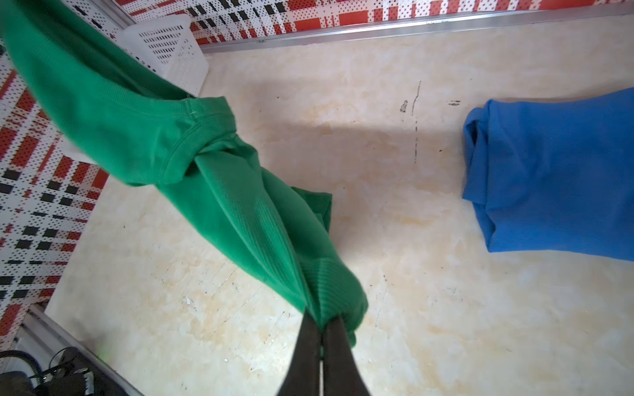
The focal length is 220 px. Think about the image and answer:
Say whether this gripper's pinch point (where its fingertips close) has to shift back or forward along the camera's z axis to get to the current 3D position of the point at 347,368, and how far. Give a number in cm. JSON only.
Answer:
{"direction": "back", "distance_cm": 3.3}

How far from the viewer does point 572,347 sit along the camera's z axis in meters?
0.237

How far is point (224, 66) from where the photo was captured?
0.578 m

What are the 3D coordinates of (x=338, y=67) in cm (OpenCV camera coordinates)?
(3.7, -24.0, 45.3)

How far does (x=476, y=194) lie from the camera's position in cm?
29.4

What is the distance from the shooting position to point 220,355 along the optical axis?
1.188 ft

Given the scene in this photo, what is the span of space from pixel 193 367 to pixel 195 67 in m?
0.591

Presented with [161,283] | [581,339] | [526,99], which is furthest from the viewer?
[161,283]

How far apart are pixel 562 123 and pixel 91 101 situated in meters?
0.461

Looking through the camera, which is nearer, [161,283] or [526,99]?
[526,99]

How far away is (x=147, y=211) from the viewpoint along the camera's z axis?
0.518 metres

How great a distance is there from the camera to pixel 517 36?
0.353m

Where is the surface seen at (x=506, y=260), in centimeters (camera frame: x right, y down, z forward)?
(23.2, 7.8, 27.6)

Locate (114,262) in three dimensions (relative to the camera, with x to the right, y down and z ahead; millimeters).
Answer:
(-470, 148, 506)

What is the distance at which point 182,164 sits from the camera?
15.8 centimetres

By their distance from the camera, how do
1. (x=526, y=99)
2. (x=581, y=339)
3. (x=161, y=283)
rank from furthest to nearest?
(x=161, y=283), (x=526, y=99), (x=581, y=339)

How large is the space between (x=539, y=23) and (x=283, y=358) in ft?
2.056

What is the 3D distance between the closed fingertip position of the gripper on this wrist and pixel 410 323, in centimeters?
25.4

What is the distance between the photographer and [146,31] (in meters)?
0.565

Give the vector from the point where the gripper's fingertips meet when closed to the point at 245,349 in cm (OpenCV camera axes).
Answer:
(-11.7, 18.2, 25.7)

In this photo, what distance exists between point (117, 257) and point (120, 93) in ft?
1.706

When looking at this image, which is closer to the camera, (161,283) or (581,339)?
(581,339)

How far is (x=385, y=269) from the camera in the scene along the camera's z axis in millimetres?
318

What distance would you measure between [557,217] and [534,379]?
166 mm

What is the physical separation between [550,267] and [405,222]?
0.165 metres

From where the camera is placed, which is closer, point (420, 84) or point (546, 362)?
point (546, 362)

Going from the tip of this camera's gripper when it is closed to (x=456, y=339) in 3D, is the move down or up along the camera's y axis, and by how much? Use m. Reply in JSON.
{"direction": "down", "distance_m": 0.117}
